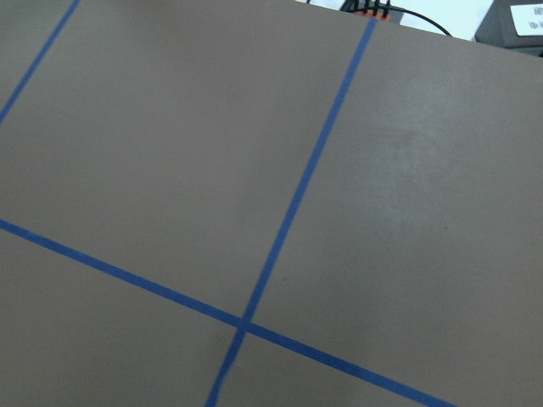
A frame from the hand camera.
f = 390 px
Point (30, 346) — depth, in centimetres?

About 40.6 centimetres.

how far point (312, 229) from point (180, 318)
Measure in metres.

The distance is about 0.164 metres.

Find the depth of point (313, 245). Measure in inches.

It's 16.1 inches away.

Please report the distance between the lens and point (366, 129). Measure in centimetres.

Around 44.3 centimetres.

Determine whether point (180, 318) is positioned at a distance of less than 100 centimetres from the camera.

Yes.

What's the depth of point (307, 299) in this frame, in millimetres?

Point (307, 299) sits about 393 millimetres away.

